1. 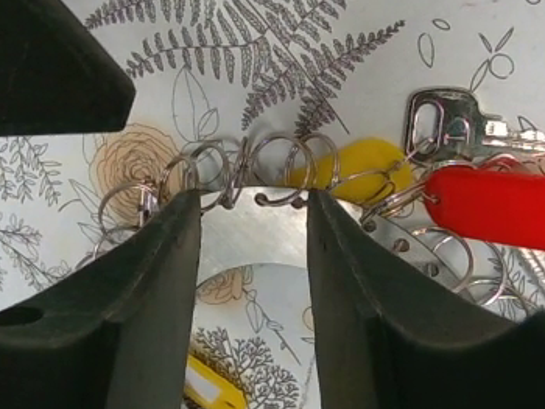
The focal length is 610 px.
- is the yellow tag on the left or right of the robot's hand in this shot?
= right
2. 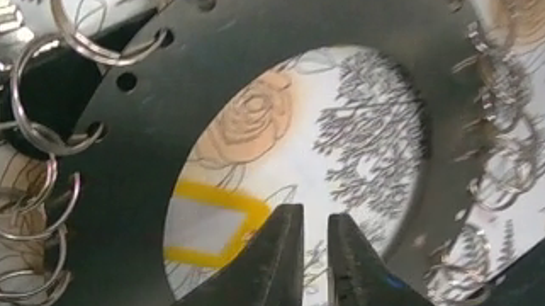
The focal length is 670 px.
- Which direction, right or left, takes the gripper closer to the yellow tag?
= left
